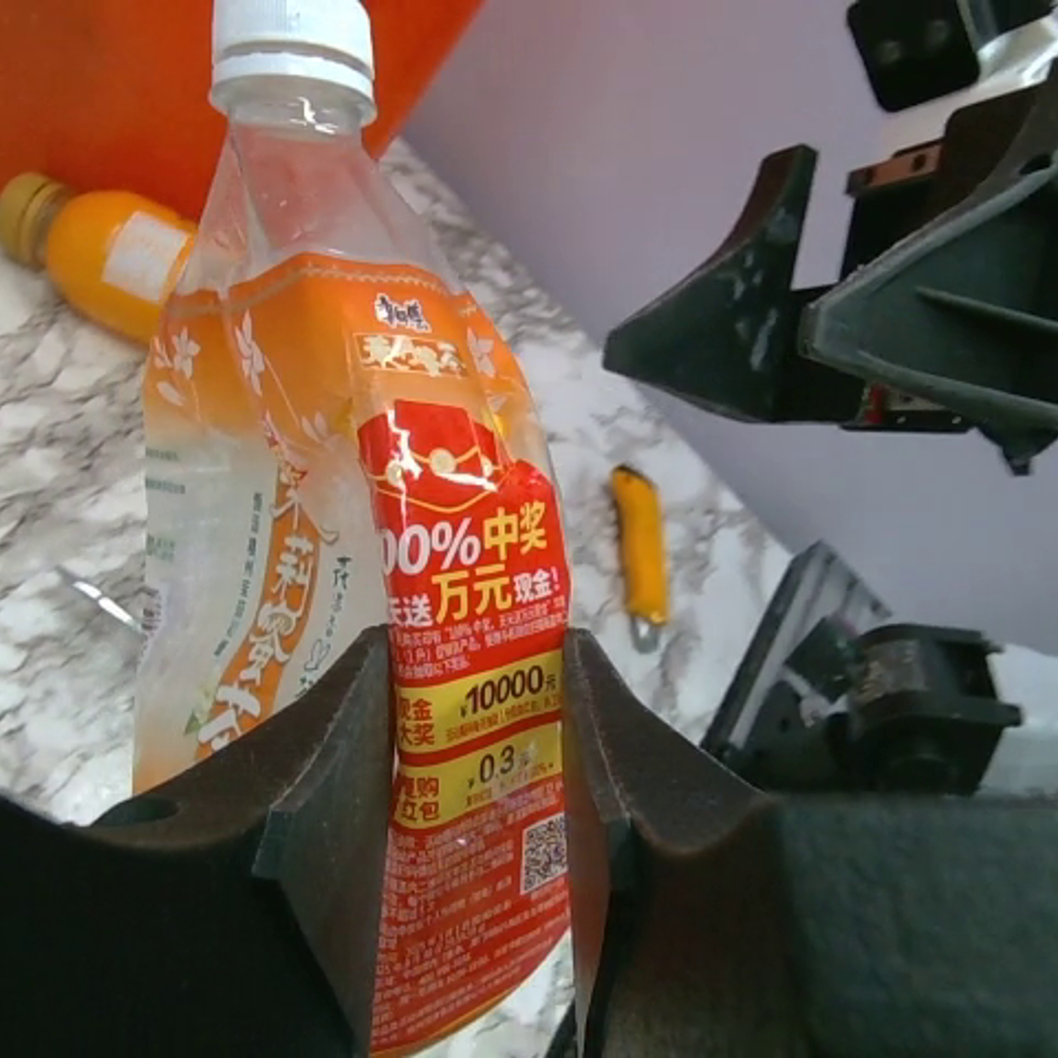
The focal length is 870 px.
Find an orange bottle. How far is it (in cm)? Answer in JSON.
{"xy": [111, 247], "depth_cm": 38.8}
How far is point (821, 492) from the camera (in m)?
0.756
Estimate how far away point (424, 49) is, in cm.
36.9
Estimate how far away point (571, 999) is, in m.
0.367
